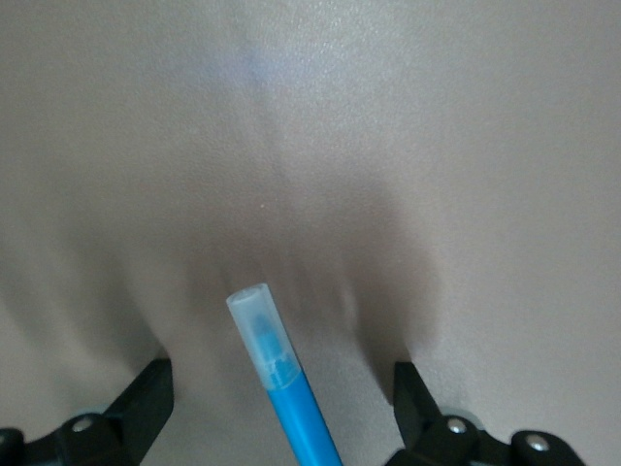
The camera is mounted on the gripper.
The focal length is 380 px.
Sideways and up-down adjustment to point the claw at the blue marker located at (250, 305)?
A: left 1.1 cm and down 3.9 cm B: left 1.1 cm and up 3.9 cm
B
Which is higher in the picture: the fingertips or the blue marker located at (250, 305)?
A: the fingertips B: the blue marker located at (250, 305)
B
